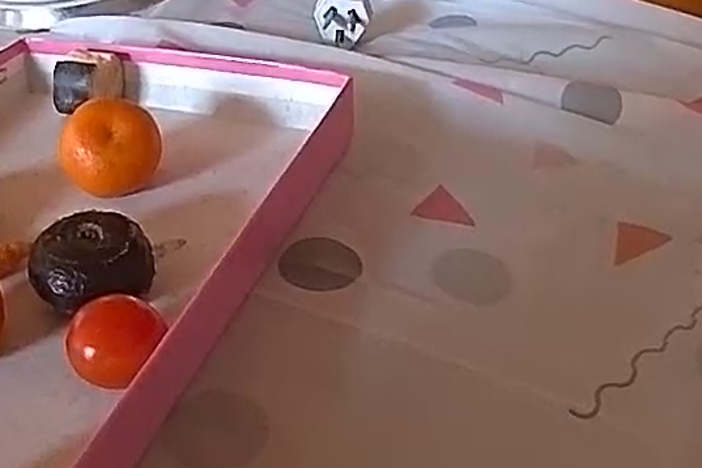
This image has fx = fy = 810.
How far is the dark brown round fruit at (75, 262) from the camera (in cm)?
27.4
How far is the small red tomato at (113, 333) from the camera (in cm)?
24.5
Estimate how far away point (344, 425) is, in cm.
23.6
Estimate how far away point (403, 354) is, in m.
0.260
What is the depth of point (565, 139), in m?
0.366
